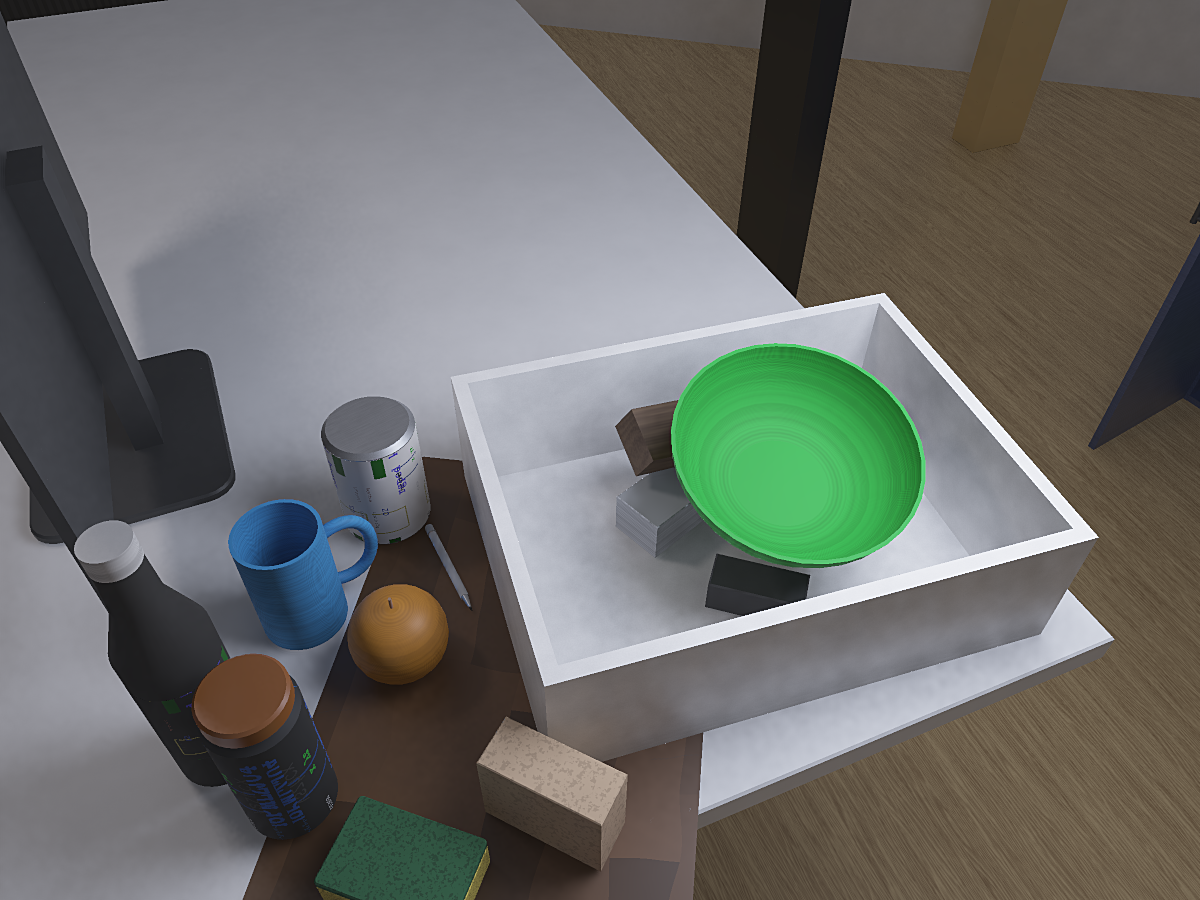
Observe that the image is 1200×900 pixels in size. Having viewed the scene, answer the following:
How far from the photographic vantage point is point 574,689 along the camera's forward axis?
0.587 meters

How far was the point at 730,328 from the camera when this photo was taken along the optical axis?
0.822 metres

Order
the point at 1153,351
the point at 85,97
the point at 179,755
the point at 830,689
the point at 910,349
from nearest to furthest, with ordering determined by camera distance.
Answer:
the point at 179,755 → the point at 830,689 → the point at 910,349 → the point at 85,97 → the point at 1153,351

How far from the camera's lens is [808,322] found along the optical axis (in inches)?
33.04

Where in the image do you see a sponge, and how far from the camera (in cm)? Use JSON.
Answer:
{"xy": [401, 858], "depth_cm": 58.7}

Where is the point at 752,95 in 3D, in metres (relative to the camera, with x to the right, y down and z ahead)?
(0.491, -1.142, 3.037)

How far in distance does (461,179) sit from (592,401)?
1.780 ft

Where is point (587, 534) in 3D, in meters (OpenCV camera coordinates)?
(-0.011, 0.073, 0.809)

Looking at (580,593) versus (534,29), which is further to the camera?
(534,29)

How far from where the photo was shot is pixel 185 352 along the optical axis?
967 mm

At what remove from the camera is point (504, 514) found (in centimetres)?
67.0

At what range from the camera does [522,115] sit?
1.363 m

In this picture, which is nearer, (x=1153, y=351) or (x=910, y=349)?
(x=910, y=349)

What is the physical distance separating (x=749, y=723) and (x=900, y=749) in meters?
0.880

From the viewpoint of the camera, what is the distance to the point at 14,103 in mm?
801

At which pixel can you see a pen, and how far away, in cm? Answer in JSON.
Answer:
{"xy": [448, 564], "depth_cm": 78.0}

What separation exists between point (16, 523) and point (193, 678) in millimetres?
367

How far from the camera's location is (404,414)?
757 mm

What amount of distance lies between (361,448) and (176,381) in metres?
0.320
